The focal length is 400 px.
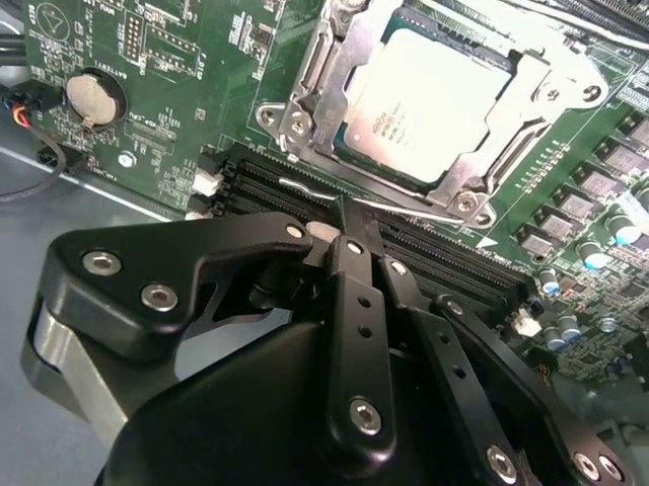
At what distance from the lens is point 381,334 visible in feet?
0.28

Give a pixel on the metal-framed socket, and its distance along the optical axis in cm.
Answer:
(305,112), 14.4 cm

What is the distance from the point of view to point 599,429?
176 mm

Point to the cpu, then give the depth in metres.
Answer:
(426,101), 0.133 metres

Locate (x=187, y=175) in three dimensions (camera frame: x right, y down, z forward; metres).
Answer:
(-0.060, -0.029, 0.178)

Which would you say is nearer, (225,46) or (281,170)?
(225,46)

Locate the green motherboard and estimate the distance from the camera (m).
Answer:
[184,61], 0.147 m

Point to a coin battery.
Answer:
(92, 96)

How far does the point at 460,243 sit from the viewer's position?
0.572 feet

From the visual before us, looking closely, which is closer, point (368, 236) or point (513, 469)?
point (513, 469)

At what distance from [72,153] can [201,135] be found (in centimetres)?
6.5

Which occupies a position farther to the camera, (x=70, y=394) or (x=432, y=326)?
(x=432, y=326)

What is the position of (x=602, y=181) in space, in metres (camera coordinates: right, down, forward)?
(0.098, -0.021, 0.140)

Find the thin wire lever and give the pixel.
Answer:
[305, 188]

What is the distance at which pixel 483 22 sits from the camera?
0.12m

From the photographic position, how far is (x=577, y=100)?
0.13m

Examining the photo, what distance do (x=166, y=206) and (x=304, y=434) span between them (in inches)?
6.04

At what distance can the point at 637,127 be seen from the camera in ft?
0.42

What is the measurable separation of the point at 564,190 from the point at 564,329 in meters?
0.07

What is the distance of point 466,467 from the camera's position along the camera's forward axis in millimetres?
65

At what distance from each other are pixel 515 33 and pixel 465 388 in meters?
0.10

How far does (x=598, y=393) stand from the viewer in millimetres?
212
